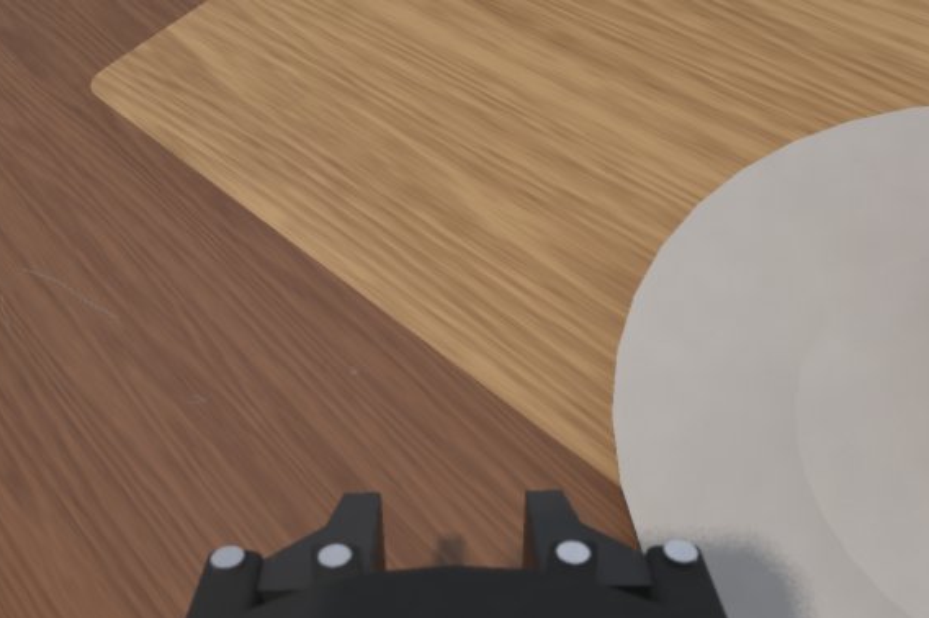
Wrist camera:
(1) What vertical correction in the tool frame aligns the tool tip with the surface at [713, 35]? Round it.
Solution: Move 2 in up.
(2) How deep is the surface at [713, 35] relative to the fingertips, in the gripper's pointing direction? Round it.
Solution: Something like 9 in.
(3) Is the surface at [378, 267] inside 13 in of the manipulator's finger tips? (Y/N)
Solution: Y
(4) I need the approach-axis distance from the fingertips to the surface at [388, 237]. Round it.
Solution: Roughly 6 in.
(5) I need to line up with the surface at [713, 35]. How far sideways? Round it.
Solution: 4 in right, roughly.
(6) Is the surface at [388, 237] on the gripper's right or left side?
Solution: The surface at [388, 237]? left.
